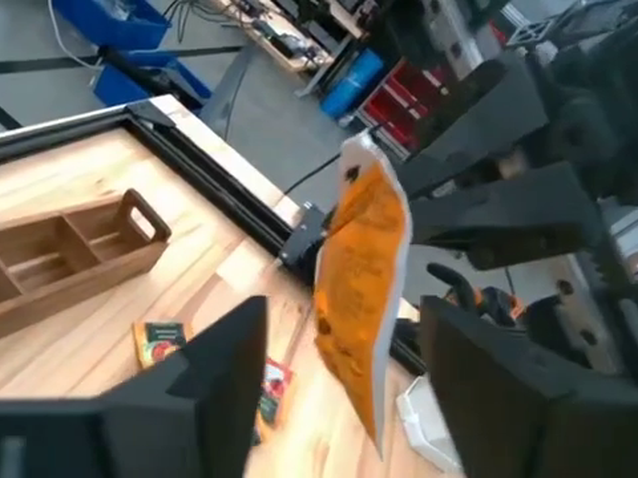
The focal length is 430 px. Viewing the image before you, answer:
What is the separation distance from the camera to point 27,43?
207.7 centimetres

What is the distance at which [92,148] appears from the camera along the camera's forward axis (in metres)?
0.56

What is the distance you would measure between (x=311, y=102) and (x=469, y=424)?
456.7cm

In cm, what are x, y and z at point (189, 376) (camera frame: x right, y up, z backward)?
(-2.0, -2.1, -6.5)

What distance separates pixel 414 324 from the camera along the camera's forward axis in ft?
2.21

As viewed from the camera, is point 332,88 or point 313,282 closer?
point 313,282

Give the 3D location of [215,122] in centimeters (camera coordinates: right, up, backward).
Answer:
(-55.2, 62.2, -229.0)

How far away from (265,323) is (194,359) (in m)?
0.03

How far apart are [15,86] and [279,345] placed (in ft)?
6.44

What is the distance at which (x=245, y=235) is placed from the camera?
2.162 ft

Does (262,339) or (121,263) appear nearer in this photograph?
(262,339)

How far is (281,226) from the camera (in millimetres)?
705

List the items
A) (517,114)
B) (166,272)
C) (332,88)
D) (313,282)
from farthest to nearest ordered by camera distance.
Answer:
(332,88), (313,282), (166,272), (517,114)

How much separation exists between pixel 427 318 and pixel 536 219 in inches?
2.65

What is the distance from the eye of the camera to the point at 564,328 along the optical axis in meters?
0.18

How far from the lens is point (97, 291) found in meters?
0.42

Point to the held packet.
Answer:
(359, 278)

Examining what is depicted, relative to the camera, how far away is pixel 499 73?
145 millimetres
